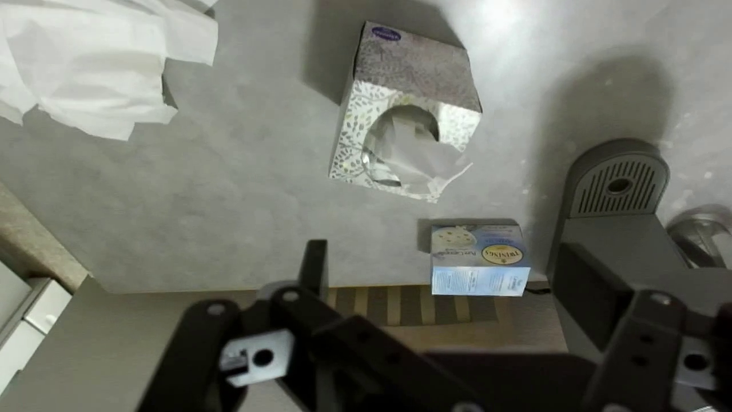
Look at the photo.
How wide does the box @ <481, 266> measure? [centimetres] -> 12.6cm
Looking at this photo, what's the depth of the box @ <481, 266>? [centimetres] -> 55.8cm
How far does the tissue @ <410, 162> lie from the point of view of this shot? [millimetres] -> 327mm
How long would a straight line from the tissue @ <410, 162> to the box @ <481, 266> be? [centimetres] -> 28.4cm
